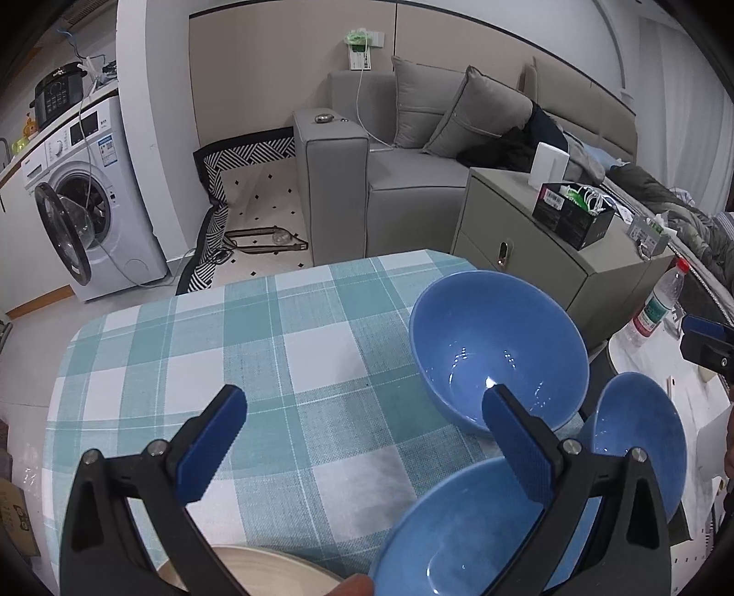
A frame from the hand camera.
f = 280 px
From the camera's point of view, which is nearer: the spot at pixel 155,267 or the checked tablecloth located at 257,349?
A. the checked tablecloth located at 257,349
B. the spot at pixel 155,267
A. the checked tablecloth located at 257,349
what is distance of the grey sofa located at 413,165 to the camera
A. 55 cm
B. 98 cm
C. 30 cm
B. 98 cm
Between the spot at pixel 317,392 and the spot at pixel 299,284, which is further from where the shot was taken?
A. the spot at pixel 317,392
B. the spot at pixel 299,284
B. the spot at pixel 299,284
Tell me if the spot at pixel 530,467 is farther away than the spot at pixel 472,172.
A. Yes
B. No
B. No
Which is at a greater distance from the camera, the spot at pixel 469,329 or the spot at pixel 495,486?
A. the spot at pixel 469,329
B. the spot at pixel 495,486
A. the spot at pixel 469,329
